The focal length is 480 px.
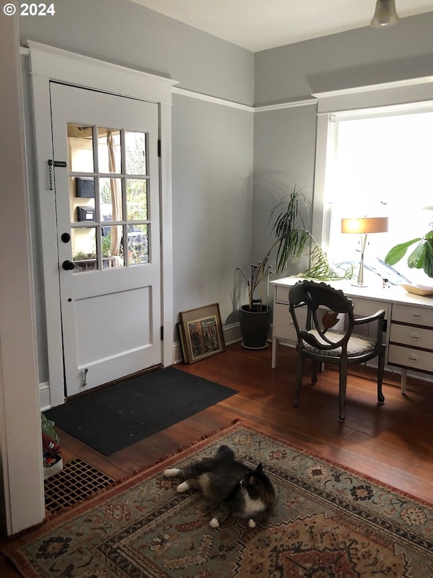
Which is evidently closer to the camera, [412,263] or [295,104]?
[412,263]

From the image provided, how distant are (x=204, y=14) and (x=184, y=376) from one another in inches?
105

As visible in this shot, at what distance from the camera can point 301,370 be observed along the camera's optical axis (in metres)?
3.12

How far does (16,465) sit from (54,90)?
2128mm

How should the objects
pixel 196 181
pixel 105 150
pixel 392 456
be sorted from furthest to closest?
pixel 196 181, pixel 105 150, pixel 392 456

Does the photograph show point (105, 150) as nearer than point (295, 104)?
Yes

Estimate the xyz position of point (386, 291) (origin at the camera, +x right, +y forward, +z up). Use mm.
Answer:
(1218, 3426, -19)

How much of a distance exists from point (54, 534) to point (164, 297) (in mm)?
2063

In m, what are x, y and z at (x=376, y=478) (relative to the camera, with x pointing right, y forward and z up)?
(0.79, 2.38, -0.94)

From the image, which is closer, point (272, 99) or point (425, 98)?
point (425, 98)

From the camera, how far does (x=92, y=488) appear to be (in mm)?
2281

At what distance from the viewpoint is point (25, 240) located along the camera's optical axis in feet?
6.01

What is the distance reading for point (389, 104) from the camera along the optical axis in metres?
3.58

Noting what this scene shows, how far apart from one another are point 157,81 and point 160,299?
160 cm

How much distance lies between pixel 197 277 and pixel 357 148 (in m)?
1.68

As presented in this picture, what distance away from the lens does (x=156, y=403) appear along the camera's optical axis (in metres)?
3.20

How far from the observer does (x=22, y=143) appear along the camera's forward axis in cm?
180

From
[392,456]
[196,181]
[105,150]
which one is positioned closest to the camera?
[392,456]

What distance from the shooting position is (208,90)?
3898mm

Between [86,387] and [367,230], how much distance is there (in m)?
2.28

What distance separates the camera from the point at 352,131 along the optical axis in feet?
12.7

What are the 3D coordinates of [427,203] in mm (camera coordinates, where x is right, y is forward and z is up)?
(1571, 3557, 633)

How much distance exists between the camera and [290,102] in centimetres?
411
